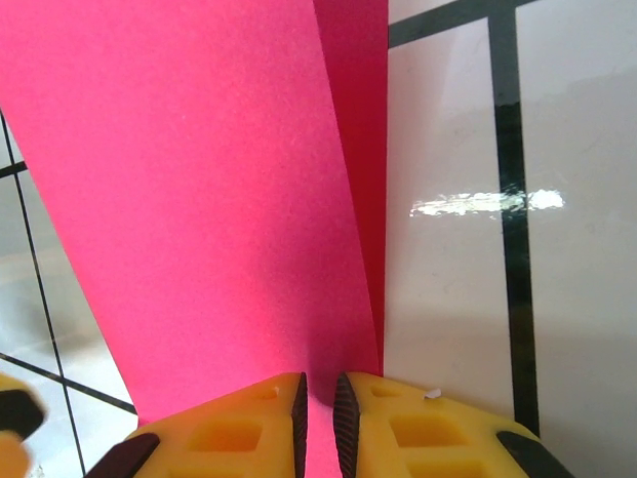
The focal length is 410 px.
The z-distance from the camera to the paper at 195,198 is 3.5 in.
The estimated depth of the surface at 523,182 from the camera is 2.5 in.
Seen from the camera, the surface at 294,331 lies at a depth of 3.6 in.
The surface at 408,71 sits 2.8 in from the camera.
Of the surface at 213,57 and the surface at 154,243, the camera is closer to the surface at 213,57.
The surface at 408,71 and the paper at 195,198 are 2.0 in apart.
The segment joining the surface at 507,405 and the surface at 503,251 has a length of 1.1 in.
